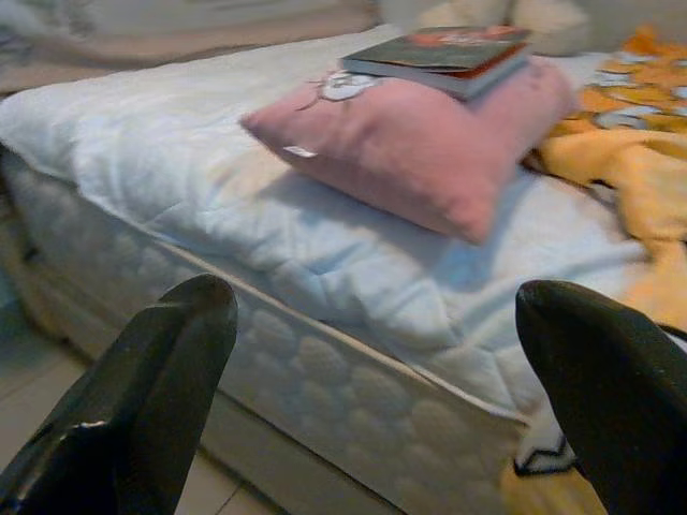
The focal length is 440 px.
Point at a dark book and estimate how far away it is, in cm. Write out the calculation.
Location: (446, 48)
Edges: (342, 63), (524, 63)
Apparent span = 524 - 342 = 182 px
Physical span ≈ 19.2 cm
Distance = focal length · physical span / apparent span = 440 · 19.2 / 182 = 46.4 cm
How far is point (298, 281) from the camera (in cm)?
41.0
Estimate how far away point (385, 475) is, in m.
0.434
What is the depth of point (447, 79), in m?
0.370
